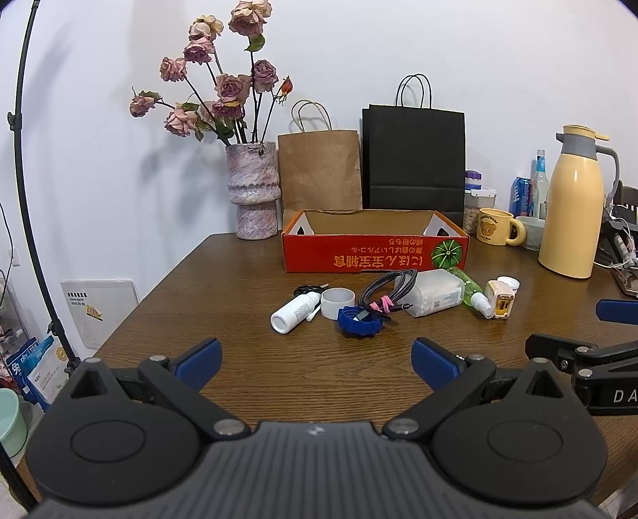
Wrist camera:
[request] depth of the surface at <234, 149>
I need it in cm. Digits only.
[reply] 65.3
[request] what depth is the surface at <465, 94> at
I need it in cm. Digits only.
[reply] 69.7
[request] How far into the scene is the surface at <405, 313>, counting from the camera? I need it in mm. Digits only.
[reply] 391
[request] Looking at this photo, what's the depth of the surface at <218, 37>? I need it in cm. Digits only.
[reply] 63.5
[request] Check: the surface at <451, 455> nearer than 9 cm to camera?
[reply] Yes.
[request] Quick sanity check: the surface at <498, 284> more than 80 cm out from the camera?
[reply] No.
